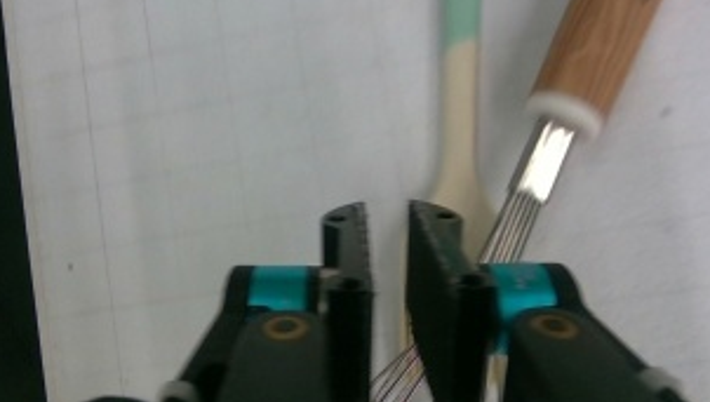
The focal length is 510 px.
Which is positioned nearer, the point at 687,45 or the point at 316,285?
the point at 316,285

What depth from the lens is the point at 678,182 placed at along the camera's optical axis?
0.14m

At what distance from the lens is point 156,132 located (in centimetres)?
16.1

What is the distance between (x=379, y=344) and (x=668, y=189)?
0.09m

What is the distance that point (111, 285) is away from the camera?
15.7 cm

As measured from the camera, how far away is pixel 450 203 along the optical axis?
146 mm

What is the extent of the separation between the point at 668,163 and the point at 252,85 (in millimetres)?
123

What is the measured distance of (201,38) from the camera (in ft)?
0.54

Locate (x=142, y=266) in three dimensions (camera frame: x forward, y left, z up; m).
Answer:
(0.157, 0.067, -0.021)

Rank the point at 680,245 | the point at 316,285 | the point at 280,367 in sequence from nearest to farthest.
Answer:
the point at 280,367, the point at 316,285, the point at 680,245

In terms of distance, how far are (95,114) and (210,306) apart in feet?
0.24

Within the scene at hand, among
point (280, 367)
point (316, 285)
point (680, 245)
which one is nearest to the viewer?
point (280, 367)

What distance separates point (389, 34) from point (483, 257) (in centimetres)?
7.3

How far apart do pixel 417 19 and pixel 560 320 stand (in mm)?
112

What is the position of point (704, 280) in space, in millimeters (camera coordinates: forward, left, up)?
(142, -95, -22)

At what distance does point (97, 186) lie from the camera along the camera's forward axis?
161 millimetres

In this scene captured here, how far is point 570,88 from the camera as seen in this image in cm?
12.6

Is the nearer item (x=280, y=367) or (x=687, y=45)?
(x=280, y=367)

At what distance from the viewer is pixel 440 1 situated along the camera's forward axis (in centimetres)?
15.7

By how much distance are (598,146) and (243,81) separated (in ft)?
0.35

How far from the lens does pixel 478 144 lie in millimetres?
151

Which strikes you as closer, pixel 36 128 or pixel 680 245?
pixel 680 245

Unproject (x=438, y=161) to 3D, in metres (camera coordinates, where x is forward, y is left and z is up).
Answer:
(0.152, -0.024, 0.012)
